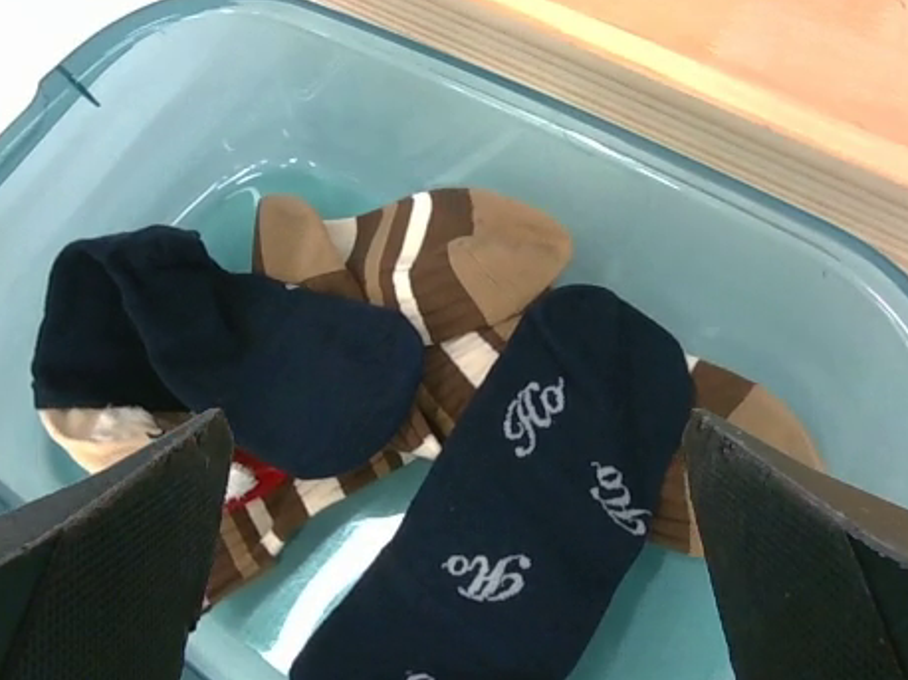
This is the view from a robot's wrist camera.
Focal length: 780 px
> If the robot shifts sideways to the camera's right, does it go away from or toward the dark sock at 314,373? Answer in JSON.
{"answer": "away from"}
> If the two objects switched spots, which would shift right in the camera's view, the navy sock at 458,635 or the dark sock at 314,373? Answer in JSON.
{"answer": "the dark sock"}
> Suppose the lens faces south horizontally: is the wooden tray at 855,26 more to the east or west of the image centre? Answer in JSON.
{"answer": "west"}
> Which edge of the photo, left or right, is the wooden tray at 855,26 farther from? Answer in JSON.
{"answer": "left"}
